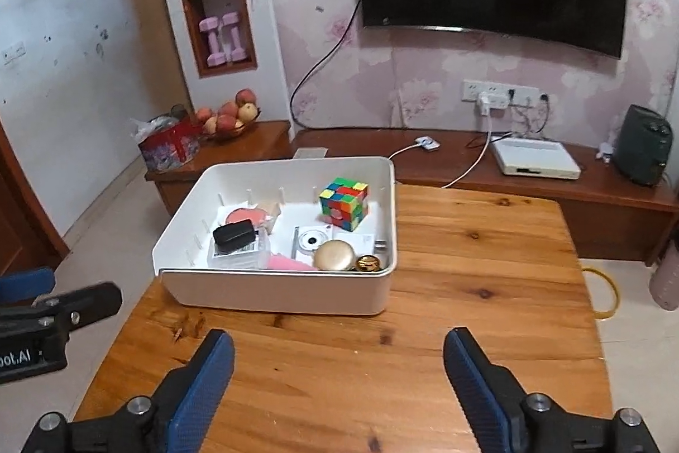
Prompt: In the camera view, does sliding the colour cube at (345, 204) away from the black adapter mean moving it right or left?
Response: right

Prompt: Sweeping your eyes across the image from left to right, which do you reach first, the black adapter or the colour cube at (345, 204)?
Response: the black adapter

